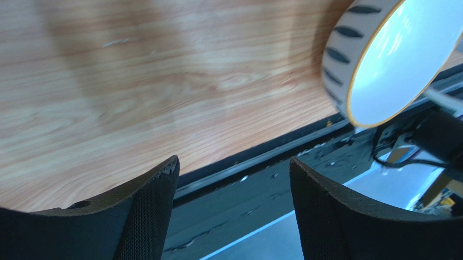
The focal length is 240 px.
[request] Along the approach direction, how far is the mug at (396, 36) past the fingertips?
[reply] ~3.9 in.
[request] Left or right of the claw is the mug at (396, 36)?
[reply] Right.
